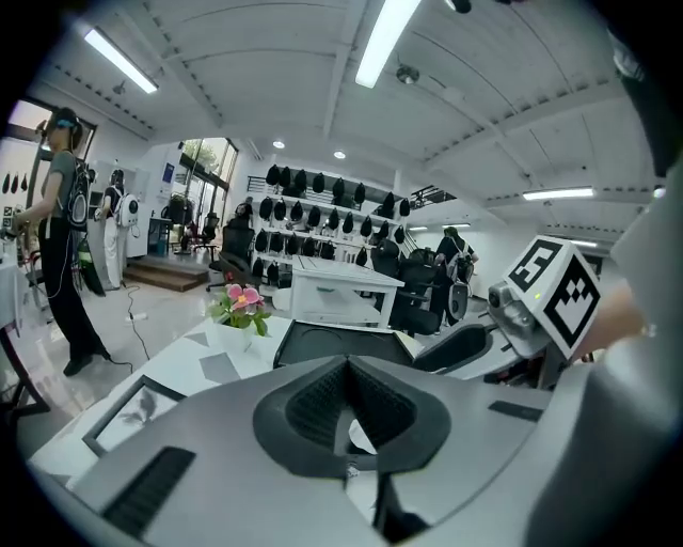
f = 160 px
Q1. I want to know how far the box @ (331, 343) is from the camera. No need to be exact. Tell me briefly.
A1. The box @ (331, 343) is at a depth of 30 cm.

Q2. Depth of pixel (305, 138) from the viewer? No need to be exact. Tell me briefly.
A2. From where the picture was taken, pixel (305, 138) is about 217 cm away.

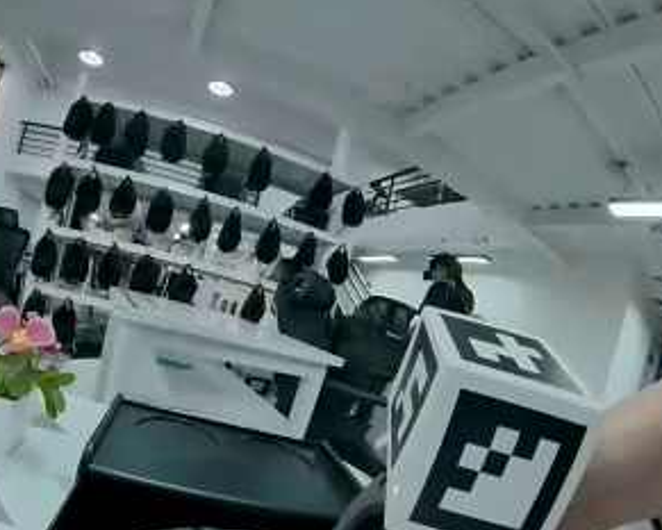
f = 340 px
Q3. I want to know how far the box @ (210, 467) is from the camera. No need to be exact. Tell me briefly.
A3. The box @ (210, 467) is at a depth of 23 cm.

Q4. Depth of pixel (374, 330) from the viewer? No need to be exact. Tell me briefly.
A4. From where the picture was taken, pixel (374, 330) is about 174 cm away.

